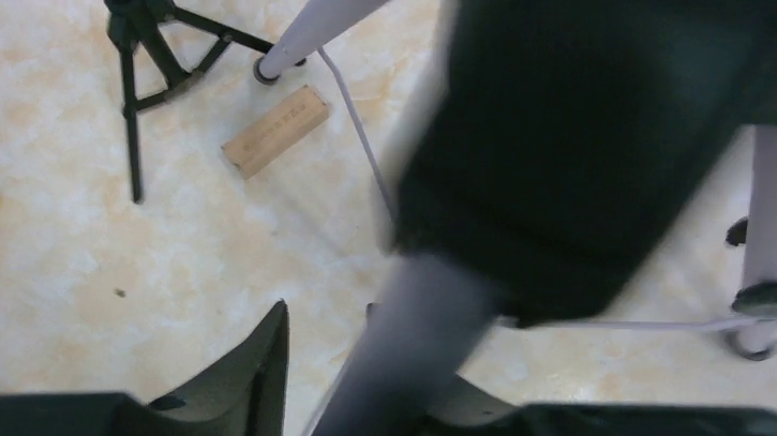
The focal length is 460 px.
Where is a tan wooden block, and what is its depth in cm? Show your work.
Pixel: (298, 115)
Edge pixels: (234, 163), (320, 97)
Apparent size = √((320 - 234)² + (163 - 97)²) = 108 px
Actual size ≈ 7.4 cm
Distance from the camera = focal length · actual size / apparent size = 460 · 7.4 / 108 = 31.5 cm
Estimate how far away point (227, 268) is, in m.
0.311
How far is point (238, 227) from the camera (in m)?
0.317
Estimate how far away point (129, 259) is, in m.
0.318
